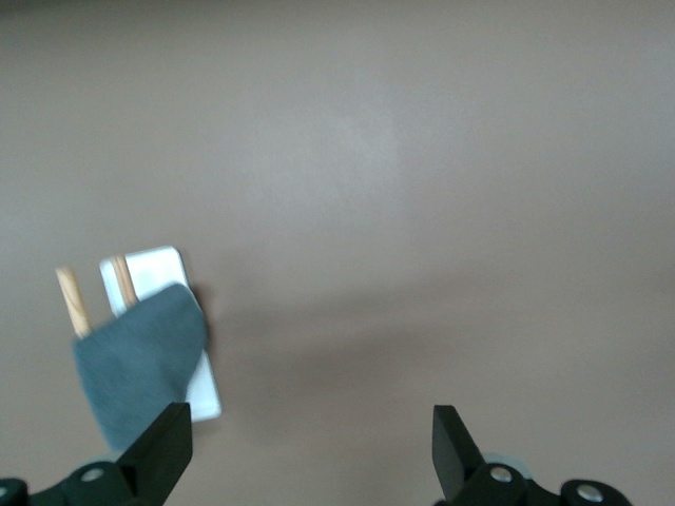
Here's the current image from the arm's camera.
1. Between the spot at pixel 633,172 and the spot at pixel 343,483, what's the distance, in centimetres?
roughly 58.1 cm
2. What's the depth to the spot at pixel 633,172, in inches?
The spot at pixel 633,172 sits about 21.0 in away.
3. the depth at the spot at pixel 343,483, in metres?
Maybe 0.580 m.
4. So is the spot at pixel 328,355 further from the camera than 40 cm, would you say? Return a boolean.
True
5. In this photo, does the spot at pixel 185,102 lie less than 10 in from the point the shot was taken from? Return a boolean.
False
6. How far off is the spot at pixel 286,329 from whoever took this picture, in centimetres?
About 55.8 cm.
